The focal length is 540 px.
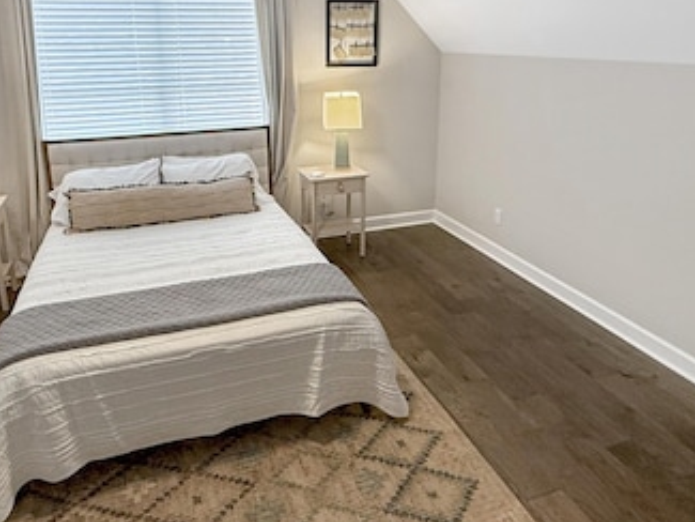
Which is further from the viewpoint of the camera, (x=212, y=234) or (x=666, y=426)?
(x=212, y=234)

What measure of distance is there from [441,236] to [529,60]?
1.61 m

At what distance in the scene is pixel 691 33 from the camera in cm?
231

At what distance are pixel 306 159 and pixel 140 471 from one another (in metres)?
2.65

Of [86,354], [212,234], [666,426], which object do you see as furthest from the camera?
[212,234]

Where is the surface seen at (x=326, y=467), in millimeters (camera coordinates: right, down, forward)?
(-92, 770, 2251)

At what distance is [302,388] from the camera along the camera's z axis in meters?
2.34

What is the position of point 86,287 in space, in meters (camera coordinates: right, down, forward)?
(-1.19, 0.10, 2.44)

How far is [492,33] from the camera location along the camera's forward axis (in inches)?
138

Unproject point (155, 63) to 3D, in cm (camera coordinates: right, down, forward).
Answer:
(-136, -141, 357)

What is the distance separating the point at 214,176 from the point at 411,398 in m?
1.85

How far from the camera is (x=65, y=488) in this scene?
2.13m

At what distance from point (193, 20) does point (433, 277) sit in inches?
97.3

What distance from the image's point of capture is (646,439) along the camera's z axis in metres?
2.41

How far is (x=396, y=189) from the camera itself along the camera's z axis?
15.2 ft

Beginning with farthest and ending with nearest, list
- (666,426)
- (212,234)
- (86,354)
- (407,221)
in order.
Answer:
(407,221), (212,234), (666,426), (86,354)

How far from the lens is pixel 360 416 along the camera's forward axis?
8.29ft

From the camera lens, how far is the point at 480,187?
4.17 meters

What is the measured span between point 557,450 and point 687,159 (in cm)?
148

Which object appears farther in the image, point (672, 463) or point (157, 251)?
point (157, 251)

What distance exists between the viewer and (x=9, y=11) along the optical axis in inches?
122

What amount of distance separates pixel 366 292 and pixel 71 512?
2.04 meters

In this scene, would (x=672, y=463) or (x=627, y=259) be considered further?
(x=627, y=259)
